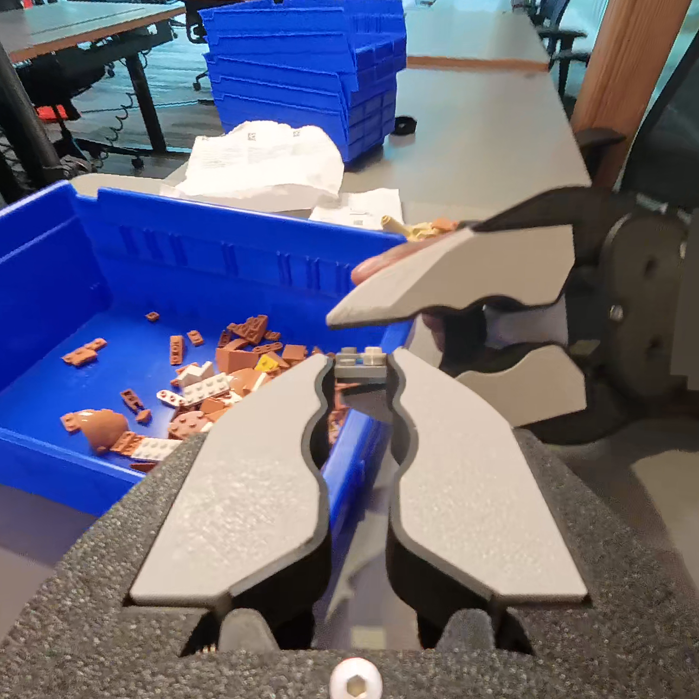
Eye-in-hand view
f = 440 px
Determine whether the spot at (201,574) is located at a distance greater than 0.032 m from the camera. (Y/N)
Y.
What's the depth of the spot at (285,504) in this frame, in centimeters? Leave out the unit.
7.5
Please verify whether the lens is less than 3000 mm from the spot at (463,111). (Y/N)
Y.
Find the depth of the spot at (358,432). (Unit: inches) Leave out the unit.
9.4
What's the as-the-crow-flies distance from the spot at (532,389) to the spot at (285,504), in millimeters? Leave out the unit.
113
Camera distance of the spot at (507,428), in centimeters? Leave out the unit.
9.3
